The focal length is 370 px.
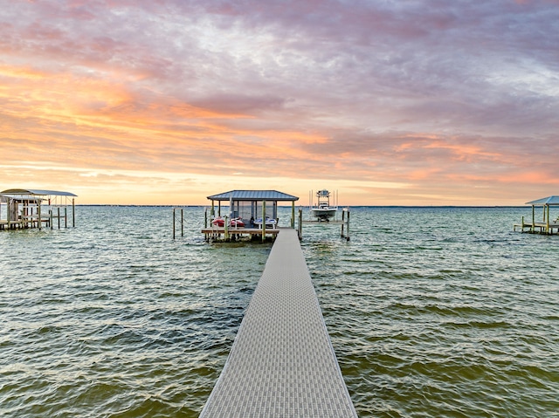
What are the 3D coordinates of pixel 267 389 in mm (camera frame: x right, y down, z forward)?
(-169, 2589, 5230)

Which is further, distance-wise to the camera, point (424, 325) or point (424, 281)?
point (424, 281)

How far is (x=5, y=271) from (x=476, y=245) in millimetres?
34765

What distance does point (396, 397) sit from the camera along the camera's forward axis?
6973mm

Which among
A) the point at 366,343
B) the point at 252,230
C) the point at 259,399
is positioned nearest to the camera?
the point at 259,399

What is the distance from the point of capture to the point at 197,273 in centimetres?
1864

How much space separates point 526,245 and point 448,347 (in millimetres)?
28757

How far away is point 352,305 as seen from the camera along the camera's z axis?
12.8 meters

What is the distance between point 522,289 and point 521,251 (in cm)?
1489

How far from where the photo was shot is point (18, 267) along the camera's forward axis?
20.6 metres

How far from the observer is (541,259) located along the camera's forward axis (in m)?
24.2

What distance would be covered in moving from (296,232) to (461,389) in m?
23.9

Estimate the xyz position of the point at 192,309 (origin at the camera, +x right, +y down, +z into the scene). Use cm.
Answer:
(-296, 343, 1245)

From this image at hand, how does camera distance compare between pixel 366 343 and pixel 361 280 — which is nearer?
pixel 366 343

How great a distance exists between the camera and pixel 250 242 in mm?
30641

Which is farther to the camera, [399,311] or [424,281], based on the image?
[424,281]

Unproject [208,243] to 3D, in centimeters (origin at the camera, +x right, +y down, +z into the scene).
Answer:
(-597, 293, 3062)

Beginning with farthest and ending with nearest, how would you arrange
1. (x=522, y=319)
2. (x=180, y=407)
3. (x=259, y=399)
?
(x=522, y=319)
(x=180, y=407)
(x=259, y=399)

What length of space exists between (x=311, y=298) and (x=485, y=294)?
905cm

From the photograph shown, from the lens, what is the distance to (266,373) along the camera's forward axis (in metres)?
5.73

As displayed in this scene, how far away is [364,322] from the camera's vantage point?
1112cm

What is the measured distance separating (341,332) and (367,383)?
2.76 m

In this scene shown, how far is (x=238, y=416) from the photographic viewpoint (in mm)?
4559
